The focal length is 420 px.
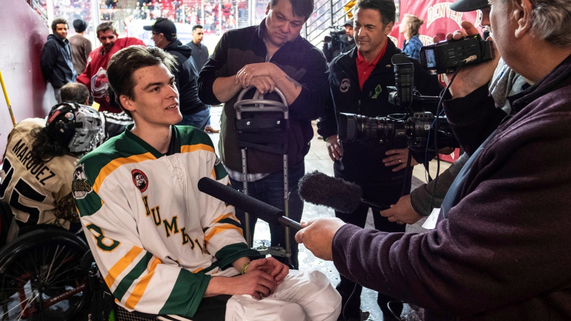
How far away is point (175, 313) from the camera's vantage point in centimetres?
133

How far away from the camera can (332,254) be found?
3.13 feet

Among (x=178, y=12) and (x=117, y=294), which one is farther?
(x=178, y=12)

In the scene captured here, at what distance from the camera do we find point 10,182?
2244 millimetres

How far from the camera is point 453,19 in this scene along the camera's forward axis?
15.4 ft

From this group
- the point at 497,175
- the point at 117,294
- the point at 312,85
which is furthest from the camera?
the point at 312,85

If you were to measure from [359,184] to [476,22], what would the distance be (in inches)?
113

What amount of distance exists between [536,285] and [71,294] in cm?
222

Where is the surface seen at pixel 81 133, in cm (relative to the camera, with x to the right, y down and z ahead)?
(-114, -15, 236)

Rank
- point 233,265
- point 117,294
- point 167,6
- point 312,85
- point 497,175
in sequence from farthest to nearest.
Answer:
point 167,6, point 312,85, point 233,265, point 117,294, point 497,175

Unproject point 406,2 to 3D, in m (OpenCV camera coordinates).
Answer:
(1.70, -2.22, 5.92)

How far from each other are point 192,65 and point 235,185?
6.20ft

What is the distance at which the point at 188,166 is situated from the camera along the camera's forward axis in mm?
1691

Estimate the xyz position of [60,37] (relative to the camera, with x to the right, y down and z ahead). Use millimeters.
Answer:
(-3049, -1667, 5719)

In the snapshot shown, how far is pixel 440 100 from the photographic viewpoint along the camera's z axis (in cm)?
121

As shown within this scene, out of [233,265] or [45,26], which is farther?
[45,26]

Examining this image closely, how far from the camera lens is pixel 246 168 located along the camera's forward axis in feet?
6.82

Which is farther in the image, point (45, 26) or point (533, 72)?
point (45, 26)

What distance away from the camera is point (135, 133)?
169cm

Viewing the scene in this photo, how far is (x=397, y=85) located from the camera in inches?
59.9

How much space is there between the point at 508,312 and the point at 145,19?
40.0 feet

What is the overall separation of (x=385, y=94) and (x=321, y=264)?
142cm

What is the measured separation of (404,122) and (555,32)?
0.82 m
